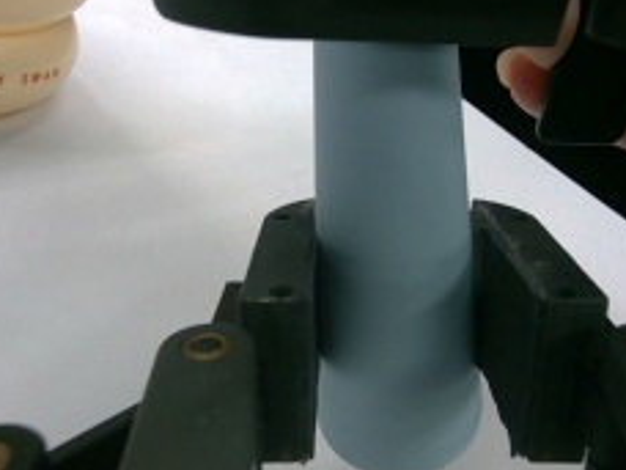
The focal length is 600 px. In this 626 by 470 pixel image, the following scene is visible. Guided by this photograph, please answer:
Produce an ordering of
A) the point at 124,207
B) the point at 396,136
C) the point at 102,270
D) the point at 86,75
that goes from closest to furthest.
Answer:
the point at 396,136 < the point at 102,270 < the point at 124,207 < the point at 86,75

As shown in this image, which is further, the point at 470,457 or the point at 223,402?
the point at 470,457

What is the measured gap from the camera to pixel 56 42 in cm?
21.1

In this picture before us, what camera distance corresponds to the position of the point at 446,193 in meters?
0.088

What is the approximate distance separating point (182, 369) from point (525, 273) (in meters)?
0.046

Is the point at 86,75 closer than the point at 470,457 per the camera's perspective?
No

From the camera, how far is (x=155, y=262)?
0.198 metres

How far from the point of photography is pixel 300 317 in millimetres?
76

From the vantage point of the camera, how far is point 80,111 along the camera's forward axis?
9.50 inches

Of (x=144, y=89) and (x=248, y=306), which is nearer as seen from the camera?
(x=248, y=306)

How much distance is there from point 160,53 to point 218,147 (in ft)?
0.259

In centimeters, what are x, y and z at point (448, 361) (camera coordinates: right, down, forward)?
(2.1, 1.9, 9.2)

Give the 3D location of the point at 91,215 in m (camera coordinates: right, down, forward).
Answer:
(-0.073, -0.007, 0.201)

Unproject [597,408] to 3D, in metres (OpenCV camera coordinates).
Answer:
(0.036, 0.022, 0.074)

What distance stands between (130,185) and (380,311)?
6.09 inches

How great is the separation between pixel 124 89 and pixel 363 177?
0.210 m

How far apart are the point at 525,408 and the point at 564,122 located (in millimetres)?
59

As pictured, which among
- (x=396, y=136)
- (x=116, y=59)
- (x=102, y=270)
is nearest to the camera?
(x=396, y=136)

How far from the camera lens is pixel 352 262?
0.295ft

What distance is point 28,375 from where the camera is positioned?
0.497 ft

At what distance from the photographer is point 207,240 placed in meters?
0.217

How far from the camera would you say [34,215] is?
0.623ft

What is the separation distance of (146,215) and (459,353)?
146 millimetres
